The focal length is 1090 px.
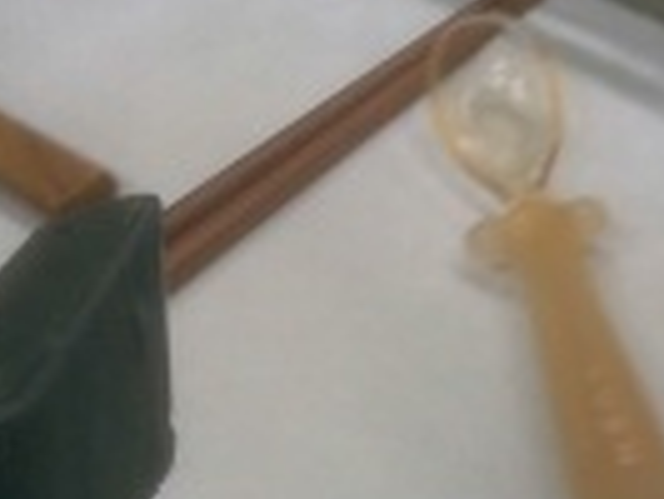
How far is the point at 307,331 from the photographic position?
21.1 cm

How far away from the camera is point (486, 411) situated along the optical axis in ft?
0.635

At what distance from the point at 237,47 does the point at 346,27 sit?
2.8cm

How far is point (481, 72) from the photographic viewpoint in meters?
0.251

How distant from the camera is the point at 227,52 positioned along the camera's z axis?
26.9cm

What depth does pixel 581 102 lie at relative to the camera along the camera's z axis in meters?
0.240

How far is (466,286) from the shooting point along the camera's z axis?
212mm

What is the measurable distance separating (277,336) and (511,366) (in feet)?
0.149

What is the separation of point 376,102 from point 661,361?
8.9 centimetres

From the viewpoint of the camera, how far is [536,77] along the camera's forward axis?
246mm

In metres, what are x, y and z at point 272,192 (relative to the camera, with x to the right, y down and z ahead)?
(-0.012, -0.012, 0.231)

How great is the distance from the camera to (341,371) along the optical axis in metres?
0.204

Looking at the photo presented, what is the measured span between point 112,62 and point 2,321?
20.5cm

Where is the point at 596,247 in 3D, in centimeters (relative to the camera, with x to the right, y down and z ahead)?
(5.3, -0.1, 21.4)

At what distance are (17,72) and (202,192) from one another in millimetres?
76

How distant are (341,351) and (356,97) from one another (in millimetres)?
68

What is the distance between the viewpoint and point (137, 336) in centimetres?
8.9

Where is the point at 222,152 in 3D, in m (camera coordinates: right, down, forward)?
(-0.024, -0.022, 0.247)
